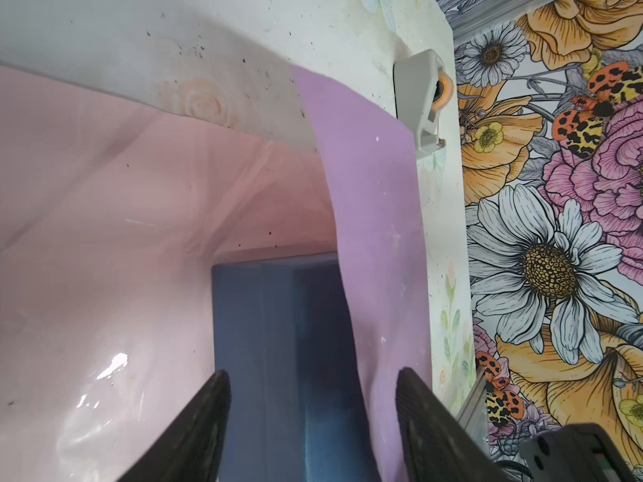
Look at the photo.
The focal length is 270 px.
The z-distance from the camera to the spot at pixel (x=621, y=264) is fifty centimetres.
The spot at pixel (x=431, y=435) and the spot at pixel (x=192, y=271) sit about thirteen centimetres from each other.
The spot at pixel (x=23, y=299) has a depth from the camera of ten centimetres.
The spot at pixel (x=394, y=31) has a depth from the camera of thirty-six centimetres.
From the spot at pixel (x=23, y=299) to the spot at pixel (x=211, y=172) it is ten centimetres.
Looking at the spot at pixel (x=192, y=271) and the spot at pixel (x=431, y=435), the camera sits closer to the spot at pixel (x=431, y=435).
The Euclidean distance from the spot at pixel (x=394, y=31) to the spot at pixel (x=267, y=430) measures forty-four centimetres.
Between the spot at pixel (x=267, y=430) and the spot at pixel (x=211, y=172), the one that comes first in depth is the spot at pixel (x=267, y=430).
